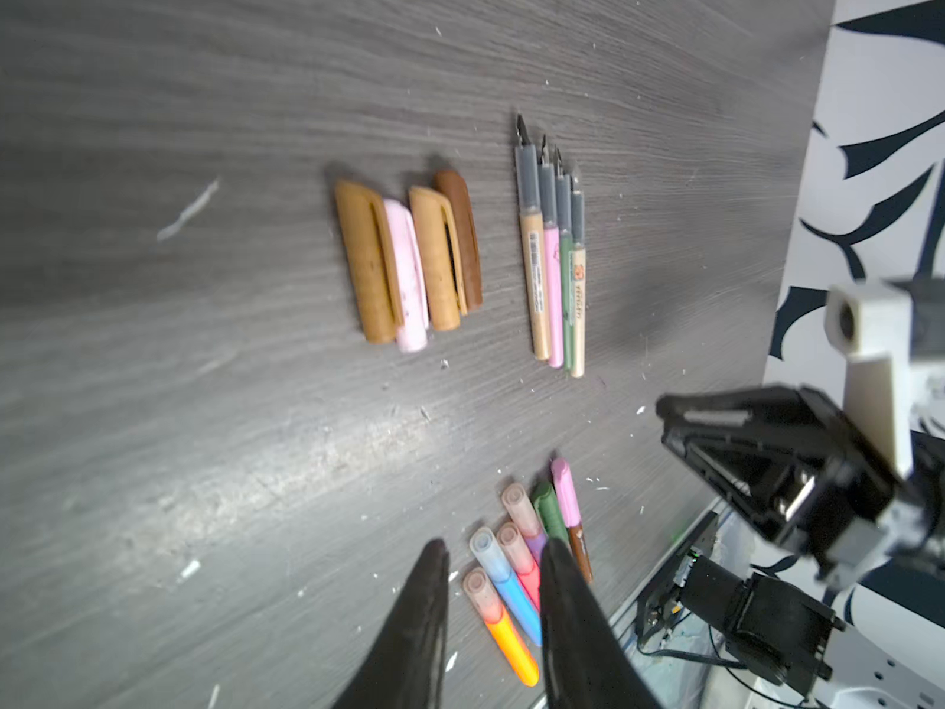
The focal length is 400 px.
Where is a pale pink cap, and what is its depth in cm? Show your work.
Pixel: (511, 542)
Edges: (502, 525), (528, 573)
Span in the image = √((528 - 502)² + (573 - 525)²) = 55 px
Real span ≈ 3.7 cm
Distance = focal length × real span / span in the image = 400 × 3.7 / 55 = 26.9 cm
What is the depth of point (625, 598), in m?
0.420
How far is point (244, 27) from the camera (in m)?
0.121
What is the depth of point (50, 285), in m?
0.106
